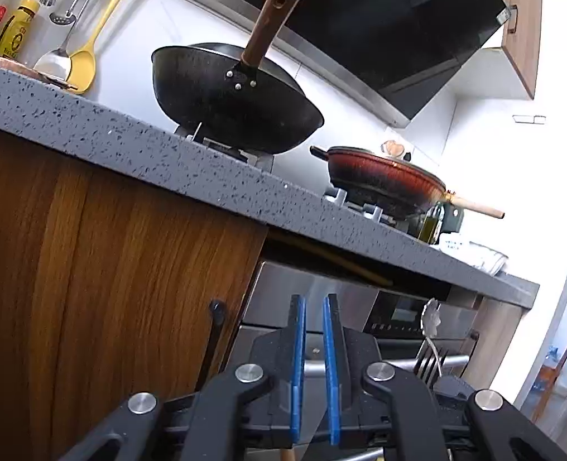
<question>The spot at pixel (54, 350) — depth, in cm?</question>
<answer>The spot at pixel (54, 350) sits about 26.4cm away.</answer>
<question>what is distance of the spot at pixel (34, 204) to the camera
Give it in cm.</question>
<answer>23.3cm from the camera.</answer>
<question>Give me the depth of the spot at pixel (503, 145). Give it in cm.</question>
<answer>Close to 112.2cm.</answer>
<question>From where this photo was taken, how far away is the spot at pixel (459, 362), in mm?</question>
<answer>598mm.</answer>
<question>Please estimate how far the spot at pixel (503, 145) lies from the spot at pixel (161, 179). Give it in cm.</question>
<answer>Best guess: 132.1cm.</answer>
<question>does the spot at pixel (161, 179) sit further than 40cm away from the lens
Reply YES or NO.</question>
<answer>NO</answer>
